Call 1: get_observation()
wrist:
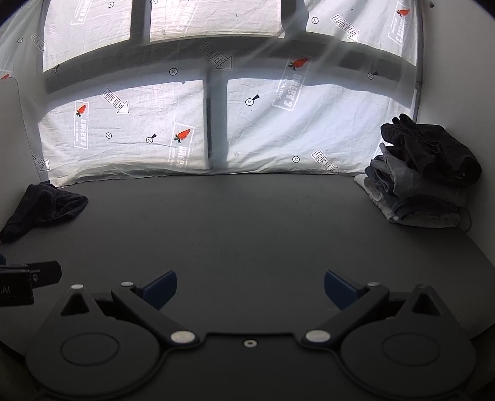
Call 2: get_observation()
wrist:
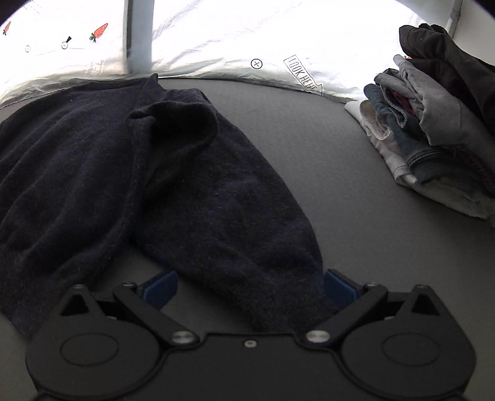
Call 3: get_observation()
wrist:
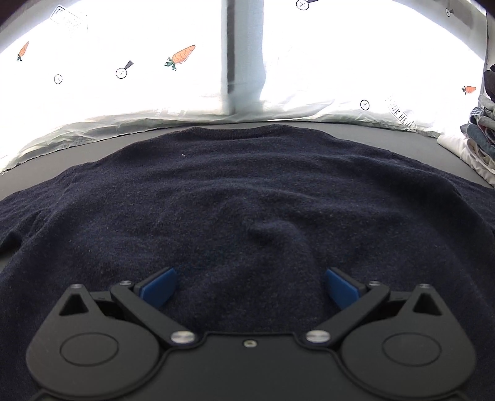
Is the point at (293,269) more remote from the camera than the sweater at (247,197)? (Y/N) N
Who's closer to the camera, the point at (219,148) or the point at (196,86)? the point at (219,148)
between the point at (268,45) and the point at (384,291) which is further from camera the point at (268,45)
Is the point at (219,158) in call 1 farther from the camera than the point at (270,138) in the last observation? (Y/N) Y
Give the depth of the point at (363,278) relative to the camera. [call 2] 187 mm
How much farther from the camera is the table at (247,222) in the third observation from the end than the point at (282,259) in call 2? 429 mm
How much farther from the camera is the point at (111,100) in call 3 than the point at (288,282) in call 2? 264 mm
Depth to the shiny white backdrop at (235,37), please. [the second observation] 432 mm
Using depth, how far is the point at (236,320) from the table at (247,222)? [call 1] 288 mm
